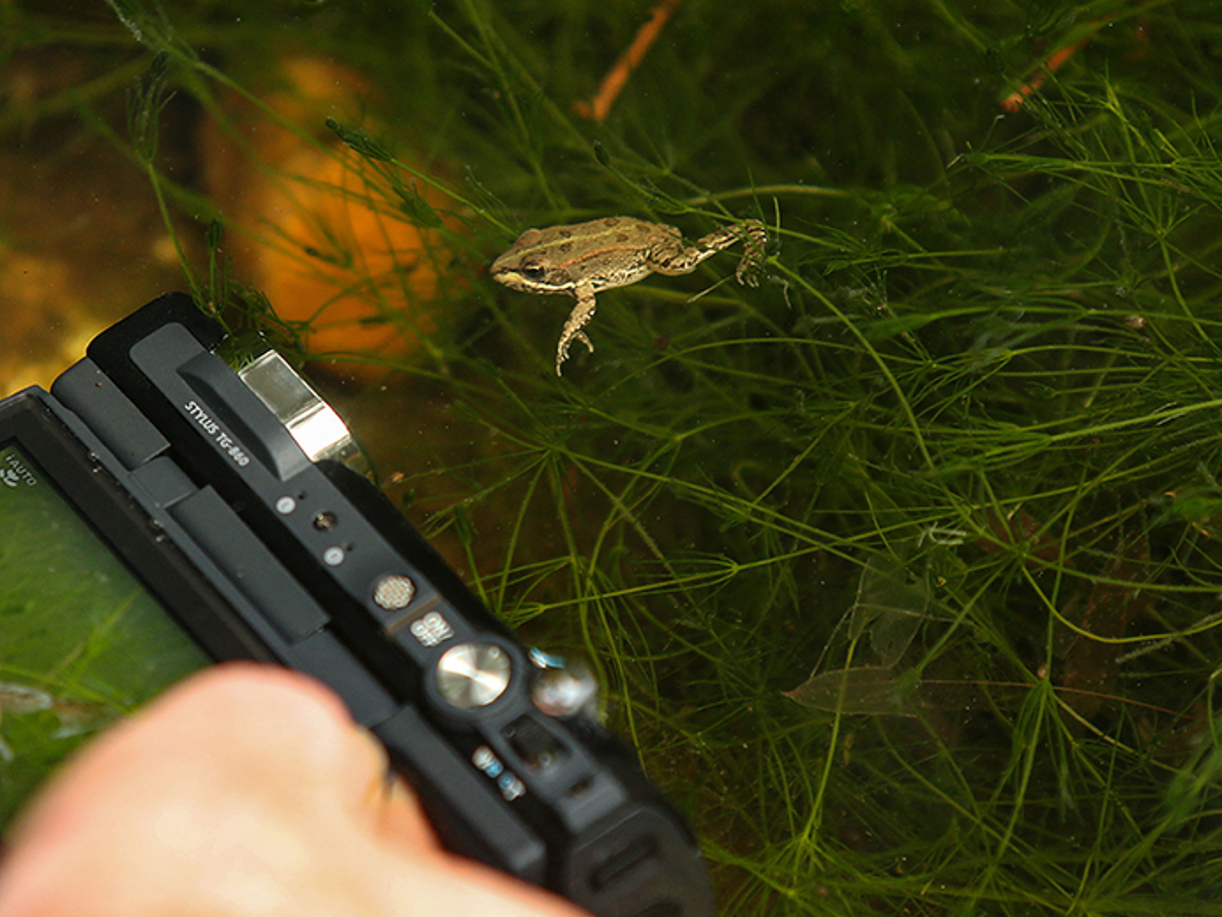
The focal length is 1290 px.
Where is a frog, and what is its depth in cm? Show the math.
Position in the image: (613, 262)
Opposite edges: (497, 280), (765, 237)
Size in pixels = sqrt((765 - 497)**2 + (280 - 237)**2) = 271 px
Actual size ~ 5.1 cm
Depth = focal length * actual size / size in pixels = 1290 * 5.1 / 271 = 24.3 cm
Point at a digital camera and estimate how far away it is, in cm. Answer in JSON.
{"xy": [168, 591], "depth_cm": 16.4}
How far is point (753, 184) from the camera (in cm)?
25.6
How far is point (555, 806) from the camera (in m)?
0.152
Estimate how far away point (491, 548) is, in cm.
25.1
